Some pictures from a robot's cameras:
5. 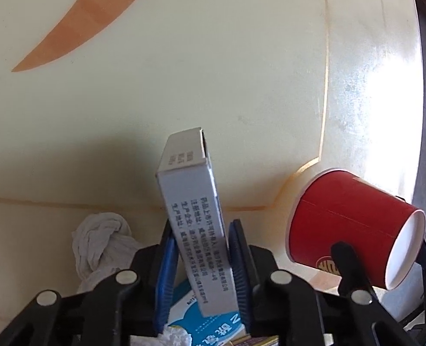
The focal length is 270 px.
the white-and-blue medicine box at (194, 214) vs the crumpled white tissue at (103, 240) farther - the crumpled white tissue
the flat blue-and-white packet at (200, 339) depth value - 0.169 meters
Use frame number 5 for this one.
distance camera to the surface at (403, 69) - 0.247 meters
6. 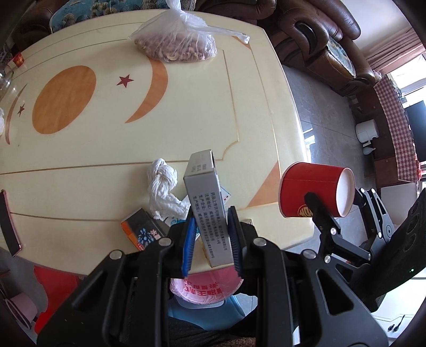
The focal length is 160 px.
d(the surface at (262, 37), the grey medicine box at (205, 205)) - 0.662 meters
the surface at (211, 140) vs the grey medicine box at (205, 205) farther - the surface at (211, 140)
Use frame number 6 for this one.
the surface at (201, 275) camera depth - 0.608 meters
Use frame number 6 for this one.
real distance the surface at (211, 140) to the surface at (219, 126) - 0.036 meters
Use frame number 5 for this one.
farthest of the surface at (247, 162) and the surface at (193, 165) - the surface at (247, 162)
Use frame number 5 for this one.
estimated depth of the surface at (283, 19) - 0.176 meters
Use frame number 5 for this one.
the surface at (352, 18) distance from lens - 0.203 meters
